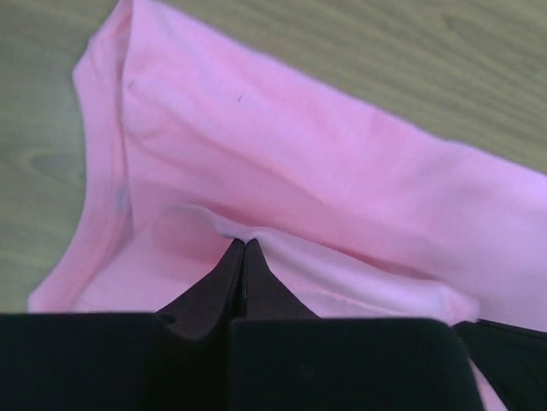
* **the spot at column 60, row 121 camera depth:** 210 millimeters.
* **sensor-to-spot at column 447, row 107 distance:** 270 millimeters.
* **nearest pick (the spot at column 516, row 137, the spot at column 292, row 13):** The spot at column 292, row 13.
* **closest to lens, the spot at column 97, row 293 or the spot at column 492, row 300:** The spot at column 97, row 293.
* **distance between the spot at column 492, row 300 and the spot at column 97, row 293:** 286 millimeters.
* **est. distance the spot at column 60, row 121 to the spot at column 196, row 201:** 88 millimeters.
